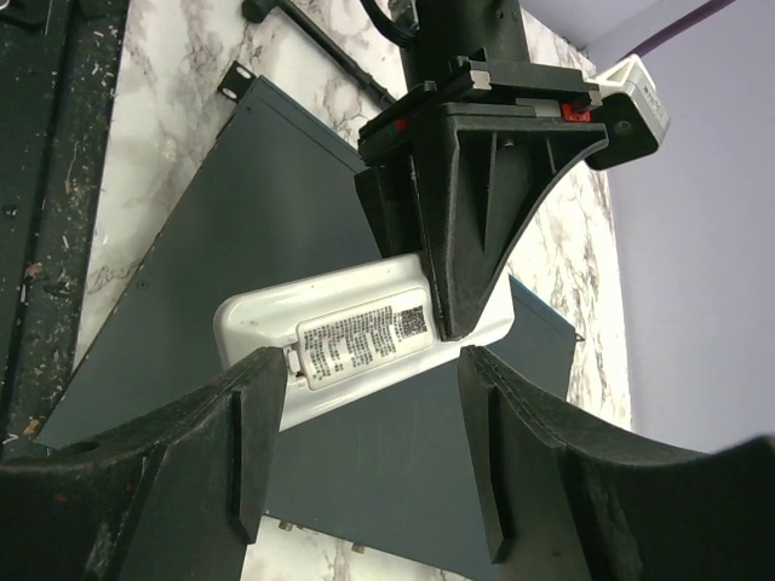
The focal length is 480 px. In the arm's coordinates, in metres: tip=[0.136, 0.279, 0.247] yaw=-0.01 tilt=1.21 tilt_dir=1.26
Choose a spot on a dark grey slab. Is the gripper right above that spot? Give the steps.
Dark grey slab: pixel (375, 475)
Spot straight below the gripper: (336, 360)
Offset right in the picture: about 0.143 m
Offset up in the picture: about -0.068 m
Picture right, in the arm's axes = (cos(yaw), sin(yaw)) = (cos(-0.01), sin(-0.01)) = (1.000, -0.010)
Picture up, in the arm's axes = (-sin(yaw), cos(yaw)) = (0.010, 1.000)
Move = offset right * picture right + offset up * picture up = 0.143 * (1.000, -0.010) + (-0.068) * (0.010, 1.000) = (0.142, -0.069) m
Goal = tip + move = (0.136, 0.279) + (0.142, -0.069) = (0.278, 0.210) m
Distance to move = sqrt(0.142^2 + (-0.069)^2) = 0.158 m
Lined up (within 0.02 m)? 0.158 >= 0.02, so no
